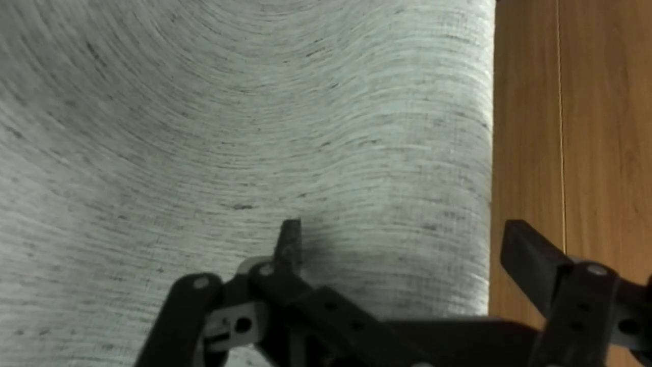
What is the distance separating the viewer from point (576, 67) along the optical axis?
46.82 inches

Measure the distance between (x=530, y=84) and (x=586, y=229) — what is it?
0.56 metres

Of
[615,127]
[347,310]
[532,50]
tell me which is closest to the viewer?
[347,310]

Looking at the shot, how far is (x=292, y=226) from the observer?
5.80 inches

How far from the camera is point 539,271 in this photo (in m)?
0.13

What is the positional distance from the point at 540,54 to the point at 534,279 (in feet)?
4.75

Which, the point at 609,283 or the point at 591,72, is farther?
the point at 591,72

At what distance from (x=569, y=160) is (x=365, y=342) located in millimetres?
1249

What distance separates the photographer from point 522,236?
0.14 metres

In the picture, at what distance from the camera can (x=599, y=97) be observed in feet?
3.60

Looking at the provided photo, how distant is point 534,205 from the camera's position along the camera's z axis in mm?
1152

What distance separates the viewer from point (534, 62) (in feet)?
4.36

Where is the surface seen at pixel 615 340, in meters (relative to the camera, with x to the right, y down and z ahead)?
(0.088, 0.048, 0.115)

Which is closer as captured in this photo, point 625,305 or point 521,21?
point 625,305

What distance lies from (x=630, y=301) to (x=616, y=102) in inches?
47.98

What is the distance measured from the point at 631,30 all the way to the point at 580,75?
0.16 metres

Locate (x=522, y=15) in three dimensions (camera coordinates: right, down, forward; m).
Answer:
(0.759, -0.656, 1.456)

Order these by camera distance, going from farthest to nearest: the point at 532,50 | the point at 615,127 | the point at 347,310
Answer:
1. the point at 532,50
2. the point at 615,127
3. the point at 347,310

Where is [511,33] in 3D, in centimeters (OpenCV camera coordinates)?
(72.0, -59.1, 146.6)

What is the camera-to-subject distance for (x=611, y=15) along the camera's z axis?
1155 mm

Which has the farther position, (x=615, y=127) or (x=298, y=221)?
(x=615, y=127)

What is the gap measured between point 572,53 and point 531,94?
16.4 centimetres

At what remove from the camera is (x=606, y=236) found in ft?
3.17
